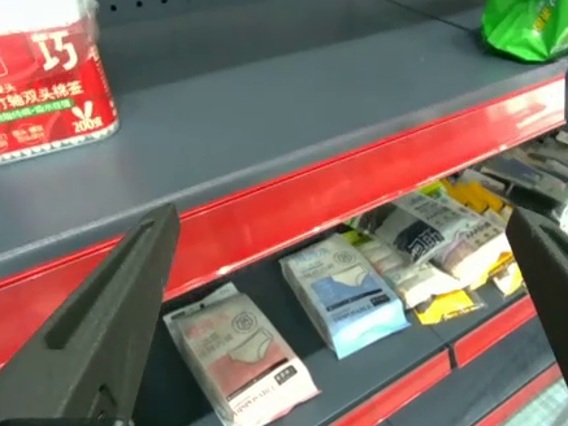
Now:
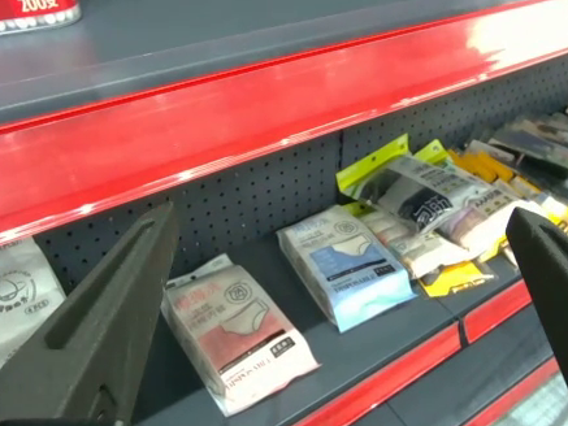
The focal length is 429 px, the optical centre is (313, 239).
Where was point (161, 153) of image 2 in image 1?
[192, 257]
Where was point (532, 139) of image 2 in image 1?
[522, 168]
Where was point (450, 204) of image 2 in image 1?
[442, 237]
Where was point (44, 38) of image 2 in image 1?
[93, 152]
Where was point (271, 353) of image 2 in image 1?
[275, 381]
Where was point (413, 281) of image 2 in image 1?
[407, 310]
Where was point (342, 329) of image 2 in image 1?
[340, 356]
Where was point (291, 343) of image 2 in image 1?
[293, 371]
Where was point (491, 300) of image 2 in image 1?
[480, 327]
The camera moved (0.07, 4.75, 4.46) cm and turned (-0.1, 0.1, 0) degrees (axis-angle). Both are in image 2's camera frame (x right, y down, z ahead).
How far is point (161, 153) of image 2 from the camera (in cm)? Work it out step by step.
Same point in image 1: (192, 257)
Lens distortion: small
Without the rotation = (192, 257) rotated by (0.1, -0.1, 0) degrees = (191, 256)
Disparity in y = 256 - 153 = 103 px
Pixels from centre = 256 - 239 = 17 px
Depth = (focal length * move down - pixels from centre * move ahead) / disparity = (429 * 4.75 - 17 * 4.46) / 103 = (2037.75 - 75.82) / 103 = 1961.93 / 103 = 19.0 cm
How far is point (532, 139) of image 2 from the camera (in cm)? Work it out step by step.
Same point in image 1: (522, 168)
Lens distortion: small
Without the rotation = (522, 168) rotated by (0.1, -0.1, 0) degrees = (521, 167)
Disparity in y = 167 - 139 = 28 px
Pixels from centre = 167 - 239 = -72 px
Depth = (focal length * move down - pixels from centre * move ahead) / disparity = (429 * 4.75 - (-72) * 4.46) / 28 = (2037.75 - (-321.12)) / 28 = 2358.87 / 28 = 84.2 cm
